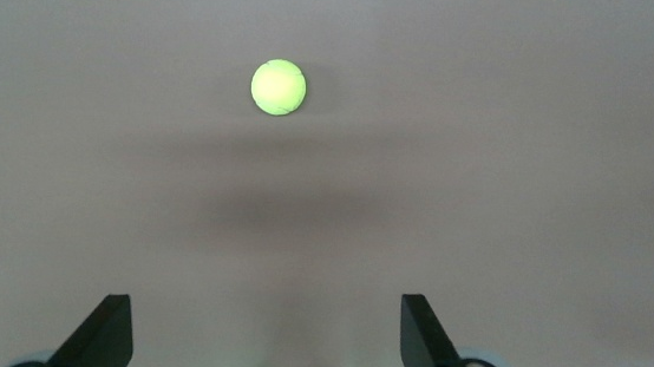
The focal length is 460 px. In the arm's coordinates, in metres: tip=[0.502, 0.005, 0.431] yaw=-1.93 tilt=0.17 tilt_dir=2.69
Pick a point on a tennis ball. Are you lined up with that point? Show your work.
Tennis ball: pixel (278, 83)
Going straight down, the gripper lands at: (292, 100)
Error right in the image ≈ -0.016 m
Error up in the image ≈ 0.021 m
Image right, in the arm's axes = (cos(yaw), sin(yaw)) = (cos(-1.93), sin(-1.93)) = (-0.352, -0.936)
Image up, in the arm's axes = (-sin(yaw), cos(yaw)) = (0.936, -0.352)
Move = error right * image right + error up * image up = -0.016 * (-0.352, -0.936) + 0.021 * (0.936, -0.352) = (0.025, 0.008) m
Goal = tip + move = (0.502, 0.005) + (0.025, 0.008) = (0.527, 0.013) m
Distance to move = sqrt(0.025^2 + 0.008^2) = 0.026 m
Lined up (within 0.02 m)? 0.026 >= 0.02, so no
